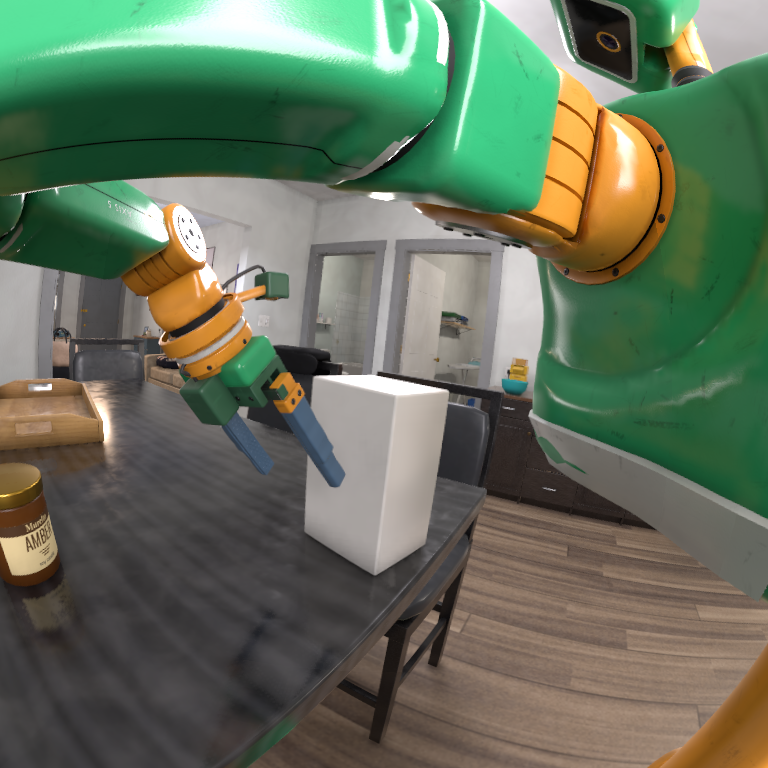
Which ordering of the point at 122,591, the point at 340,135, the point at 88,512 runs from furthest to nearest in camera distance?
the point at 88,512 → the point at 122,591 → the point at 340,135

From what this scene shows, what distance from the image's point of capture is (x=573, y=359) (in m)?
0.17

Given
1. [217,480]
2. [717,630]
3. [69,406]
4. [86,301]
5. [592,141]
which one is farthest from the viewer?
[86,301]

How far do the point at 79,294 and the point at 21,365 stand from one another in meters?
5.57

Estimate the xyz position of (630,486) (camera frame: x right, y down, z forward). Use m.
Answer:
(0.097, 0.041, 0.118)

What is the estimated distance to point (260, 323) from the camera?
364.3 cm

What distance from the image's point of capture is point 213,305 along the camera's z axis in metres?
0.23

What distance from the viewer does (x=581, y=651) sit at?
1088 millimetres

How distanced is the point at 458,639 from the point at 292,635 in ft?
4.37

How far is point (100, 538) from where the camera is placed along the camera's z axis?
0.31 metres

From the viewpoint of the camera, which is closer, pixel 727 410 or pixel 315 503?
pixel 727 410

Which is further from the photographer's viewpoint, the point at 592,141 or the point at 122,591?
the point at 122,591

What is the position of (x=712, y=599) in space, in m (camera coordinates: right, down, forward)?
(1.851, 1.214, 1.209)

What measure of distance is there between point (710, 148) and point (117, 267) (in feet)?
0.95

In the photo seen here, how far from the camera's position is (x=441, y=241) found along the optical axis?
332.3 cm

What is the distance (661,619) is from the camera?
1.18 meters

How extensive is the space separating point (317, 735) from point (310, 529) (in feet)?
3.06

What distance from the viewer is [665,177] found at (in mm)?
103

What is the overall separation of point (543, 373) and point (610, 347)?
4.5 centimetres

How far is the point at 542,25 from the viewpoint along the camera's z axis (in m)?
1.00

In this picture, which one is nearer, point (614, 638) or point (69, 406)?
point (69, 406)

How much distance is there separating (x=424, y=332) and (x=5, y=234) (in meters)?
4.08

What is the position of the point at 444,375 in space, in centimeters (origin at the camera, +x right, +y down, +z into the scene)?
(91.4, -12.8, 549.2)
